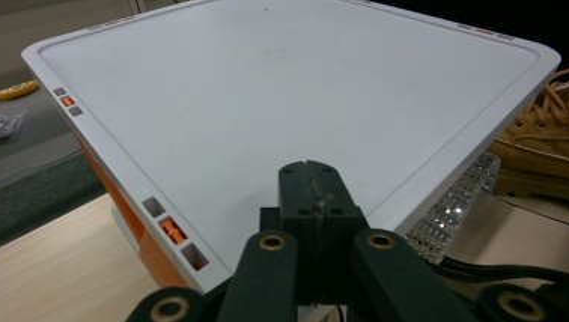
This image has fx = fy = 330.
Operator: please estimate depth for pixel (238, 149)
In m, please.
Robot: Estimated at 0.14 m.
Operator: Depth to pixel (560, 143), please. In m, please.
Robot: Looks like 0.29 m.
Operator: Say how much deeper pixel (307, 110) sits than pixel (228, 318). In m, please.
Robot: Around 0.11 m, I think.
Operator: Out of pixel (63, 258) and pixel (73, 143), which one is the farther away?
Robot: It would be pixel (73, 143).
Operator: From pixel (228, 318), how far is pixel (307, 110) (m)?
Robot: Estimated: 0.12 m.
